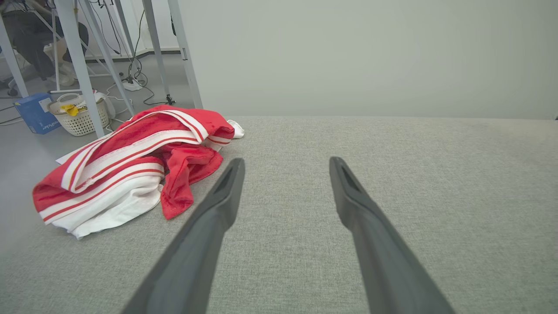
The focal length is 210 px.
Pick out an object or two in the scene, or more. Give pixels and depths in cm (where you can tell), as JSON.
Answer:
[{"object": "blue box", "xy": [34, 115]}, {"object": "garment", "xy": [130, 165], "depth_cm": 23.9}, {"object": "white lattice basket", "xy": [84, 123], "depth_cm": 102.1}]

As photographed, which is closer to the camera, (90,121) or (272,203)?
(272,203)

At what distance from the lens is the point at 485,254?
7.24 inches

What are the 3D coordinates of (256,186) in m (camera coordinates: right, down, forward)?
(-0.026, 0.045, 0.259)

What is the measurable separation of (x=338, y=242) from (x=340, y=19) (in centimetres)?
50.6

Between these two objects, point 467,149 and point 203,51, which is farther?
point 203,51

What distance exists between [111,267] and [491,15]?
2.635ft

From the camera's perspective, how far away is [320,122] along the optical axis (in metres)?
0.396

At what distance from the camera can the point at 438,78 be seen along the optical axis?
549 mm

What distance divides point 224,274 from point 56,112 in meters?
1.336

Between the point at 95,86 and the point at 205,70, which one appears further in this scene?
the point at 95,86

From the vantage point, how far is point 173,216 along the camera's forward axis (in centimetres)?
22.6

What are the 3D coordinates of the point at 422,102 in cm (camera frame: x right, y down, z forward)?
(40.4, -13.2, 59.0)

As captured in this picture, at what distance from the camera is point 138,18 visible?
2.161m

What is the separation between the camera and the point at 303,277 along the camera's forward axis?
177mm

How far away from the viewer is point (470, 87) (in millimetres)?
549

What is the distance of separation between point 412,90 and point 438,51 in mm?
108

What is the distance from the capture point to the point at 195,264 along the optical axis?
2.41 inches
